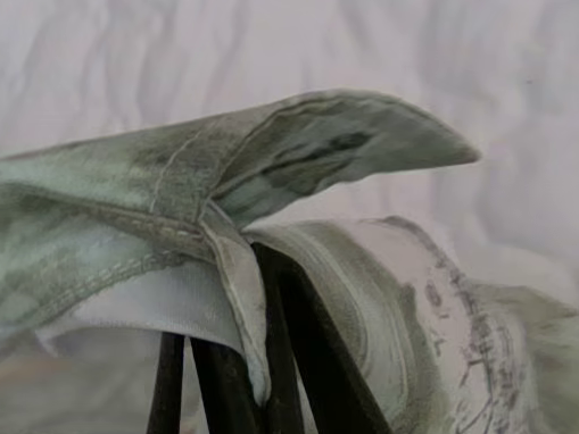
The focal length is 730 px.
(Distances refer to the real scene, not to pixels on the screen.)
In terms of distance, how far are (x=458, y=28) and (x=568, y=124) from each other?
79 mm

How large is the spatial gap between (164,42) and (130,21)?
38 millimetres

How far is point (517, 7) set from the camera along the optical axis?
0.396 m

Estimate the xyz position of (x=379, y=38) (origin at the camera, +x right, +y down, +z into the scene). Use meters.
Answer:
(0.047, -0.098, 0.431)

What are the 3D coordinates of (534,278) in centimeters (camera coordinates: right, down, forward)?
(11.3, 3.0, 36.4)

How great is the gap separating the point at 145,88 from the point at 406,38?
6.91 inches

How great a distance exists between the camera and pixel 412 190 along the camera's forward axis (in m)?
0.406

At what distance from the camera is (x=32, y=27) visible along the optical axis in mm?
566

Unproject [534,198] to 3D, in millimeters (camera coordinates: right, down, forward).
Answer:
(114, -8, 372)

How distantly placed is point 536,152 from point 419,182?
59mm

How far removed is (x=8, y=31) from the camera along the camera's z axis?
58.0 cm

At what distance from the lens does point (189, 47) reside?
487mm

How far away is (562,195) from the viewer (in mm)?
366

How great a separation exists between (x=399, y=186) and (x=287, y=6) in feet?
0.446

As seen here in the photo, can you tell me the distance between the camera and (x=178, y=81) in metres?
0.484

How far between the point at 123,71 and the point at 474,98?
9.43 inches

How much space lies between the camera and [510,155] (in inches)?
15.04

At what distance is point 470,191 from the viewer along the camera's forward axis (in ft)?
1.276
